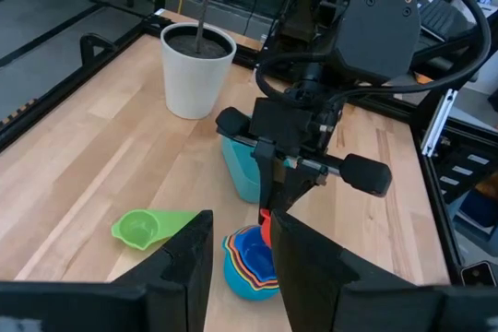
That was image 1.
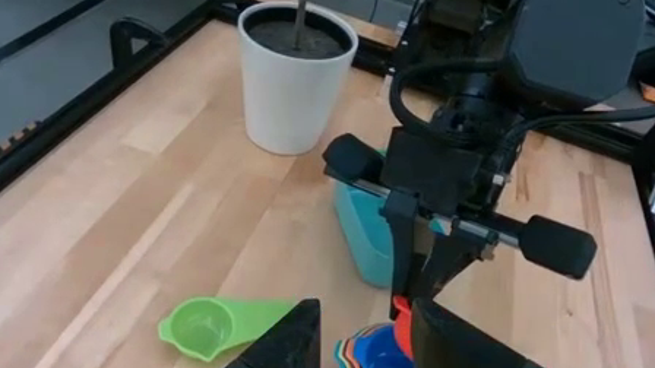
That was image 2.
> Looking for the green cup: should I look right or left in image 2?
left
